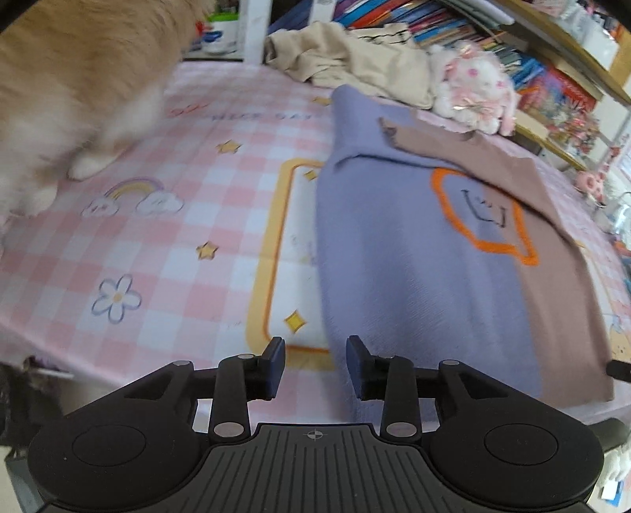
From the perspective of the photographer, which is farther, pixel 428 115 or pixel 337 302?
pixel 428 115

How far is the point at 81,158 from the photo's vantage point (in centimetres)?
21.5

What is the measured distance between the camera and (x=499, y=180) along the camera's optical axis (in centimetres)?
33.5

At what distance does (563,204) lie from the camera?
16.43 inches

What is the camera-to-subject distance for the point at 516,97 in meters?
0.461

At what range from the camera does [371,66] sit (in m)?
0.436

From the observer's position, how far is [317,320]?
0.647 feet

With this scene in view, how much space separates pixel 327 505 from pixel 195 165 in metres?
0.298

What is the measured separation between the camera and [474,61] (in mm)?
375

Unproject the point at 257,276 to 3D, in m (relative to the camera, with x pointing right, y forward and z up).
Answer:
(-0.042, 0.209, -0.003)

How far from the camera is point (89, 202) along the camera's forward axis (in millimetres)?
218

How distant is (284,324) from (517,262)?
0.251 m

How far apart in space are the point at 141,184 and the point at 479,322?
323 mm

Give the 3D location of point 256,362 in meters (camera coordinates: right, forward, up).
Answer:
(-0.022, 0.101, -0.032)

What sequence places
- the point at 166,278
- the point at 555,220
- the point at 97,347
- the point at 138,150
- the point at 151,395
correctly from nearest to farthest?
the point at 151,395
the point at 97,347
the point at 166,278
the point at 138,150
the point at 555,220

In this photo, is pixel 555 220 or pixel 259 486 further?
pixel 555 220

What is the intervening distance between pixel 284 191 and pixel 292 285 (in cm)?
10.1
